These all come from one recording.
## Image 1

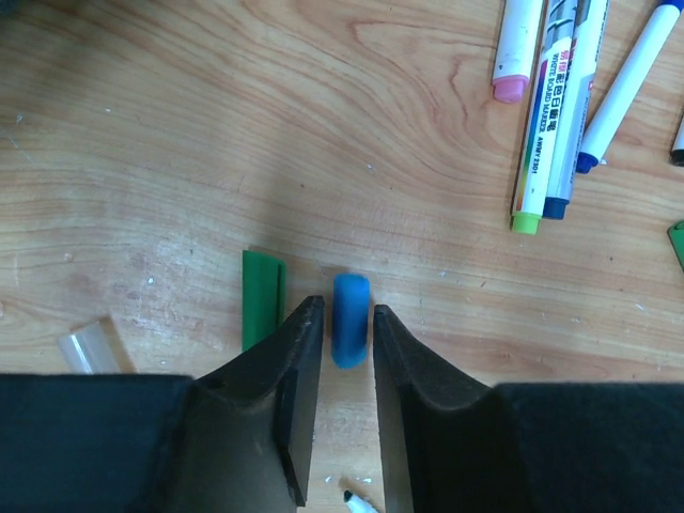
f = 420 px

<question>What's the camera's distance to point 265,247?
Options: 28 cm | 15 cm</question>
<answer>15 cm</answer>
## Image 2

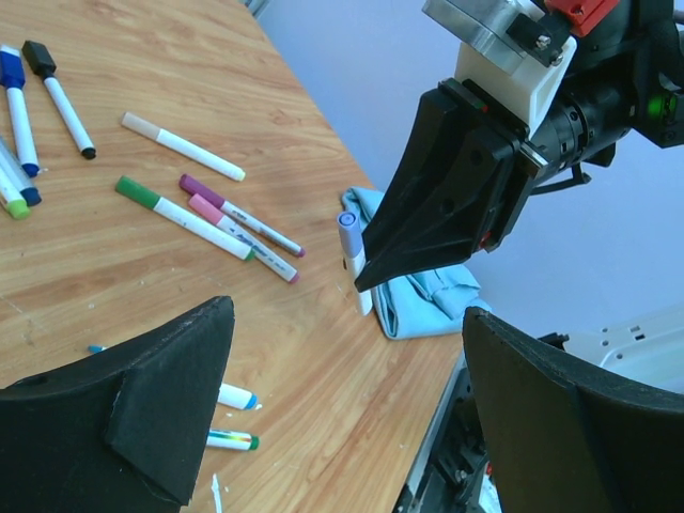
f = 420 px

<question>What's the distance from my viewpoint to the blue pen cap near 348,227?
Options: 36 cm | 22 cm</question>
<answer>22 cm</answer>
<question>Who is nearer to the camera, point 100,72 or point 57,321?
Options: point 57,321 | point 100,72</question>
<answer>point 57,321</answer>
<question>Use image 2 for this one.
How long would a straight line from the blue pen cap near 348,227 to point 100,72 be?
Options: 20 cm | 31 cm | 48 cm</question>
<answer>31 cm</answer>
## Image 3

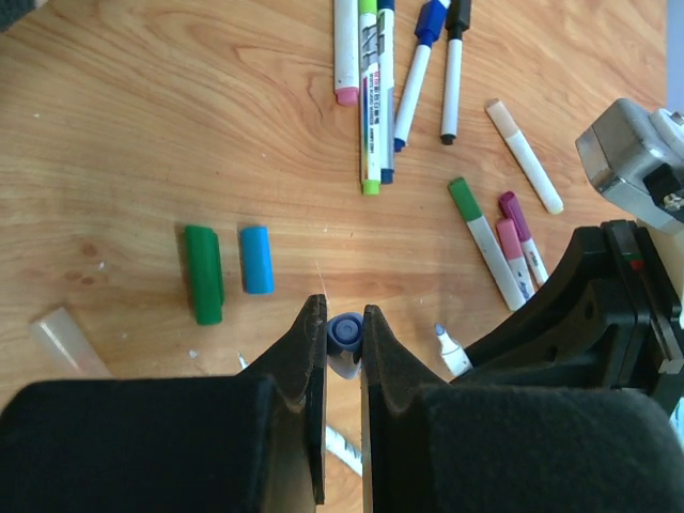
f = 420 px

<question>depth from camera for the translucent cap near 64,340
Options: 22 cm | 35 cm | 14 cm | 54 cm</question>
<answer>14 cm</answer>
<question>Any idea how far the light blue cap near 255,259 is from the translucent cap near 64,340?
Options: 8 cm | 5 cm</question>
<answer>8 cm</answer>
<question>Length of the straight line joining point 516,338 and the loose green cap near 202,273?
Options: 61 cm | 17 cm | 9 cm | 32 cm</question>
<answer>17 cm</answer>
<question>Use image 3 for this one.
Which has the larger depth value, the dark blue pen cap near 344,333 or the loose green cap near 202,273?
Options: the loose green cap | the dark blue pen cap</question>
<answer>the loose green cap</answer>
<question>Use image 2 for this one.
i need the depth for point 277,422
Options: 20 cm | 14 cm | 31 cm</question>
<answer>31 cm</answer>
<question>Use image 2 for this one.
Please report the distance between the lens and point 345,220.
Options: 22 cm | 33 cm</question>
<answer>22 cm</answer>
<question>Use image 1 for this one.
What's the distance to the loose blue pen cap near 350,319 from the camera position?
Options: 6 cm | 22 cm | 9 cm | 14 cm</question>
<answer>14 cm</answer>
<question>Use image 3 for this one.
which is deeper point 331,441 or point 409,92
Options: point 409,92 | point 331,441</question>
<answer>point 409,92</answer>
